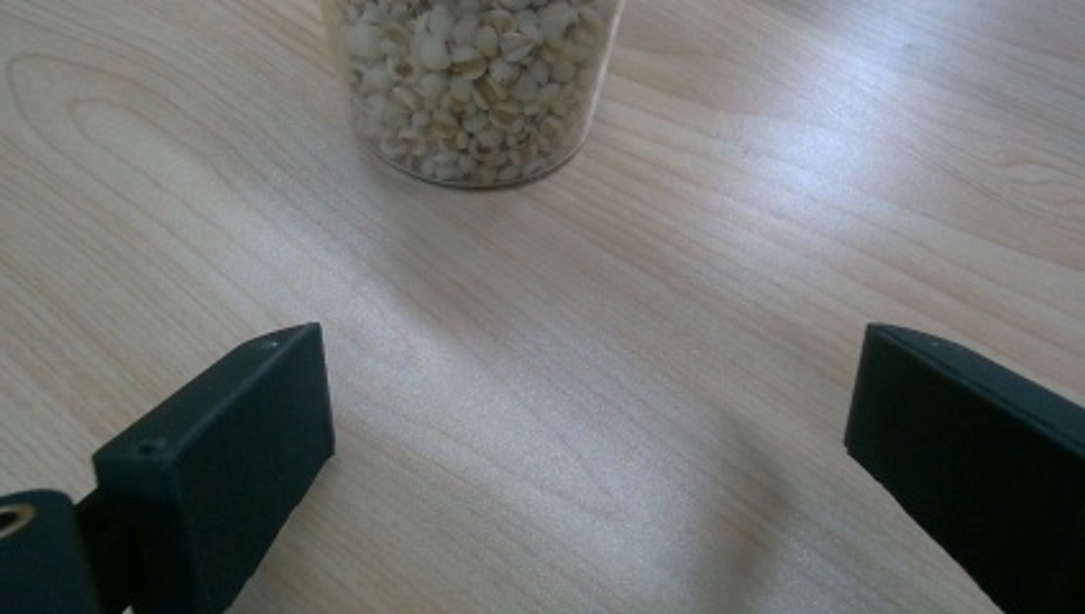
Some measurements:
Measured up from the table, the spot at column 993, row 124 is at 0.0 cm.
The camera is 10.7 cm above the table.
